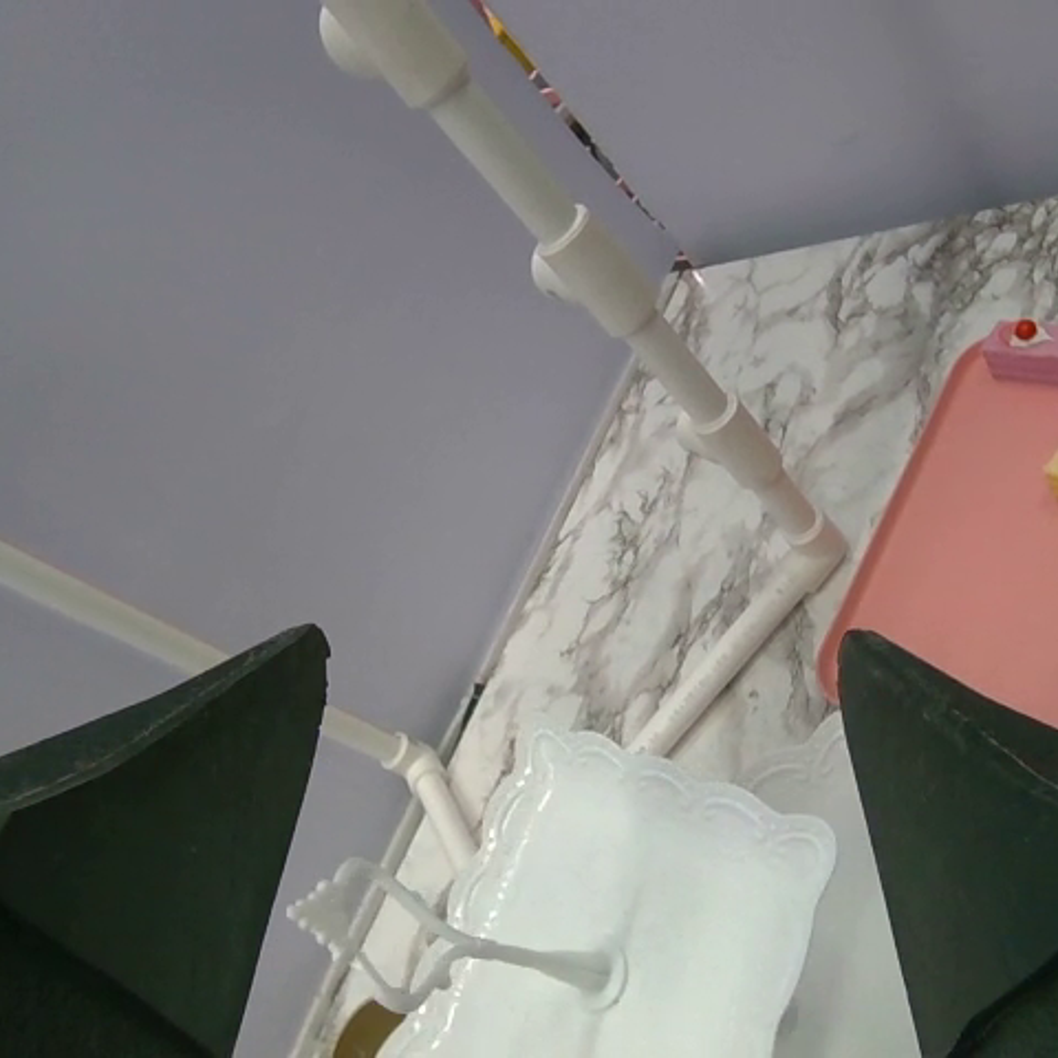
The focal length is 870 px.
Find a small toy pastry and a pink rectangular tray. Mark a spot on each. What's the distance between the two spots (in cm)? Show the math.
Small toy pastry: at (1056, 353), depth ~ 57.2 cm
Pink rectangular tray: at (1006, 585), depth ~ 54.4 cm
Gap in the image plane ~ 16.0 cm
Depth gap = 57.2 - 54.4 = 2.8 cm
Straight-line distance = sqrt(gap in the image plane**2 + depth gap**2) = sqrt(16.0**2 + 2.8**2) = 16.2 cm
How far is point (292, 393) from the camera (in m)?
0.698
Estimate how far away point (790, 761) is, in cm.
41.0
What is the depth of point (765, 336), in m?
0.826
